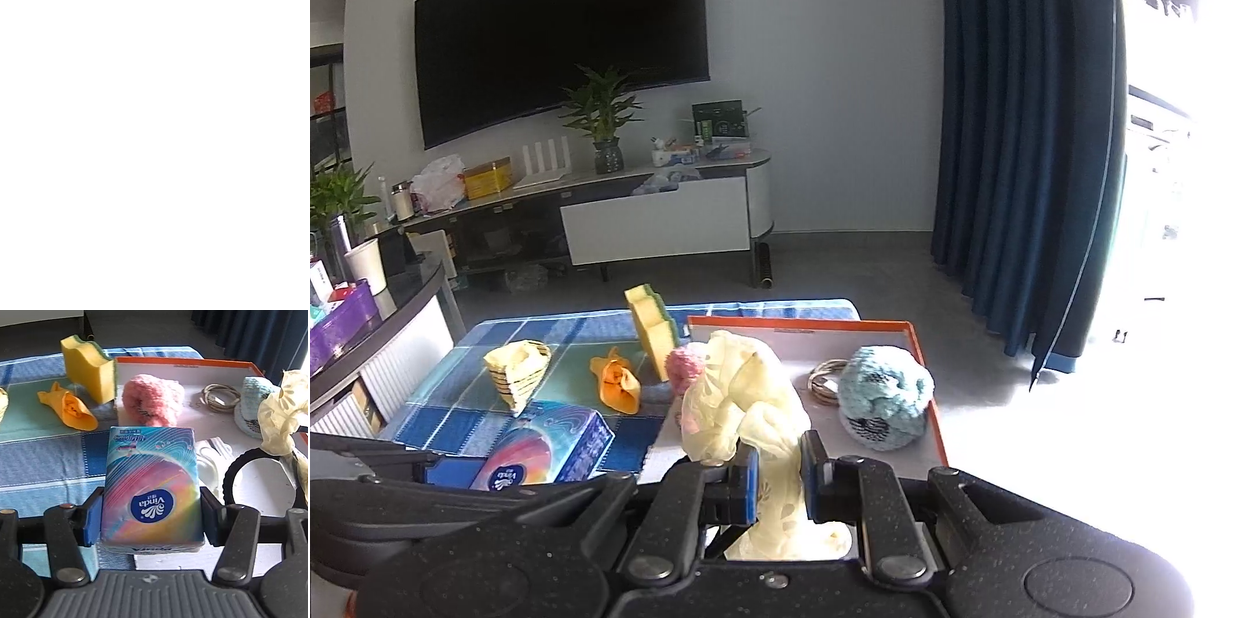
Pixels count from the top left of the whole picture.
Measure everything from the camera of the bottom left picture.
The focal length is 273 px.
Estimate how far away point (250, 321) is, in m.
1.11
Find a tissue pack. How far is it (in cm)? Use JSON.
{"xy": [152, 489], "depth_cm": 13.4}
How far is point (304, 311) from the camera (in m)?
0.83
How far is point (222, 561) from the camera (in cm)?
6.5
